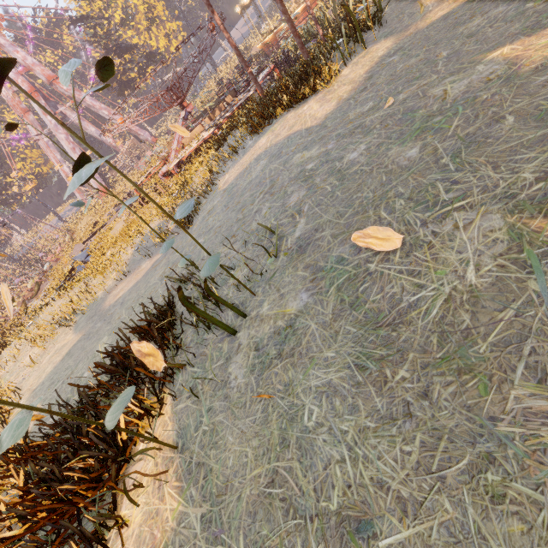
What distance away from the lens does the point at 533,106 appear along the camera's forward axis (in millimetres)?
2258

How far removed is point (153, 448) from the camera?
2.27 m

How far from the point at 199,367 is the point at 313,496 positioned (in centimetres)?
163

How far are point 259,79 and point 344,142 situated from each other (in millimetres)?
14015

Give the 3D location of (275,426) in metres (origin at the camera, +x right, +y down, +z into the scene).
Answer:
(0.01, 1.04, 1.87)

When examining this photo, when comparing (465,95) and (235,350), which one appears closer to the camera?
(235,350)

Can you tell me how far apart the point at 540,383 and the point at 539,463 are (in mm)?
331

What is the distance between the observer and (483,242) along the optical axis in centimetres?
179

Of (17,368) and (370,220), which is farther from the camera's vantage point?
(17,368)

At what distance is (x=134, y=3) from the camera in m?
37.2

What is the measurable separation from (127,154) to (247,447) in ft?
192

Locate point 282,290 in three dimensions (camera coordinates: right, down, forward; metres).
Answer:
(0.08, 0.17, 2.73)

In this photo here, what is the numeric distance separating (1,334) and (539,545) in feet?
92.3

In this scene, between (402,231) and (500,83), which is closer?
(402,231)

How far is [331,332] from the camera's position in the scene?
2066mm

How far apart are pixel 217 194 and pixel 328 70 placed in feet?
13.8

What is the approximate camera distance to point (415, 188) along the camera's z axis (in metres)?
2.49

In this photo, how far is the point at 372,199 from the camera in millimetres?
2781

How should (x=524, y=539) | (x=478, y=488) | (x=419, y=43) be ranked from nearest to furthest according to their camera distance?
1. (x=524, y=539)
2. (x=478, y=488)
3. (x=419, y=43)

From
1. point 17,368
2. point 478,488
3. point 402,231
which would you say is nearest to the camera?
point 478,488

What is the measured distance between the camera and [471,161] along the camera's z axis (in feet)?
7.52

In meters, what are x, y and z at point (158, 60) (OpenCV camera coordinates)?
(-18.89, -35.04, 44.94)

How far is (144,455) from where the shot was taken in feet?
8.05
